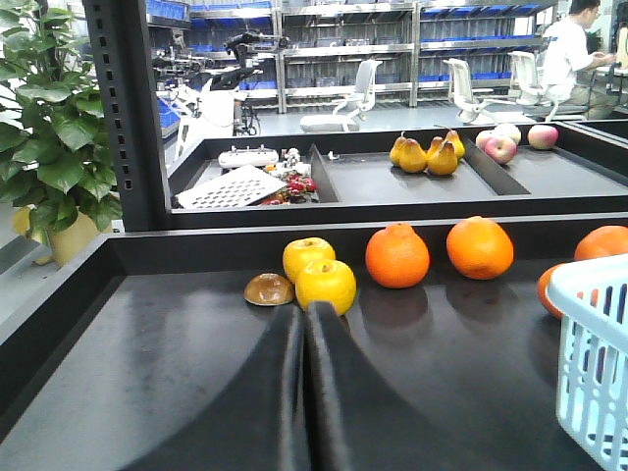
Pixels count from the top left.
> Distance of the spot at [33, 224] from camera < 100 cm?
no
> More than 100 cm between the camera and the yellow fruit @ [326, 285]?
no
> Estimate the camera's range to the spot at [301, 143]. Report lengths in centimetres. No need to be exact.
153
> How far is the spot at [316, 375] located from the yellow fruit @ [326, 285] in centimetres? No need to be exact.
55
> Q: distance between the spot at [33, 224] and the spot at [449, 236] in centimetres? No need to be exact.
190
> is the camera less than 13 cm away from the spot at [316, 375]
yes
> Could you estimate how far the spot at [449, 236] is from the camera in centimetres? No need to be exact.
75
